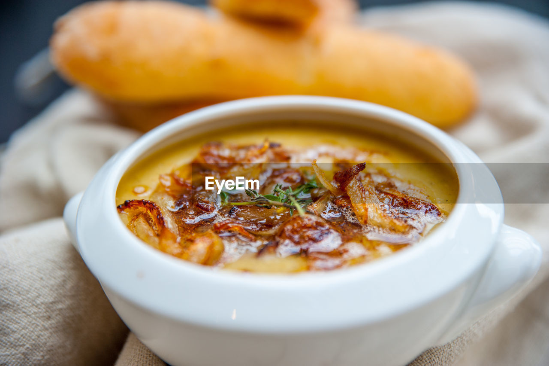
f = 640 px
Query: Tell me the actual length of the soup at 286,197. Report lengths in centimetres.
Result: 10.1cm
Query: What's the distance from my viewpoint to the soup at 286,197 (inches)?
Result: 7.6in
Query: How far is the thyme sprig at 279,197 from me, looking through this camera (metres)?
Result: 0.187m
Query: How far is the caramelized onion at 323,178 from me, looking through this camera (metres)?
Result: 0.191m
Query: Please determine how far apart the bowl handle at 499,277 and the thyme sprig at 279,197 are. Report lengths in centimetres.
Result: 6.4cm
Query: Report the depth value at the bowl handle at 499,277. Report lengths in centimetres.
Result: 16.2cm
